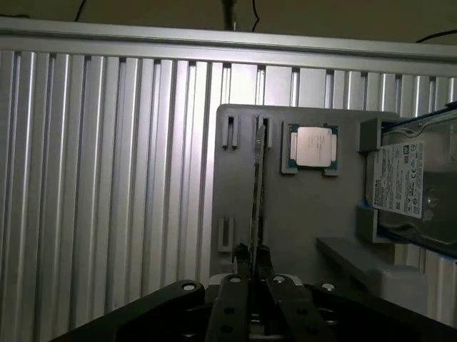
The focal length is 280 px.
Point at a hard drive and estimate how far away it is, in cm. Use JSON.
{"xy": [408, 179], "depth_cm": 22.9}
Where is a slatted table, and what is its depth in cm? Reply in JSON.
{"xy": [107, 186], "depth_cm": 31.4}
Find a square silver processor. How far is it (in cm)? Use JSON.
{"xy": [313, 147], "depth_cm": 29.6}
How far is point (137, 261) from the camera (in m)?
0.315
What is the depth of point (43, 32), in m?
0.316
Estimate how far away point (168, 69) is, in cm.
31.8
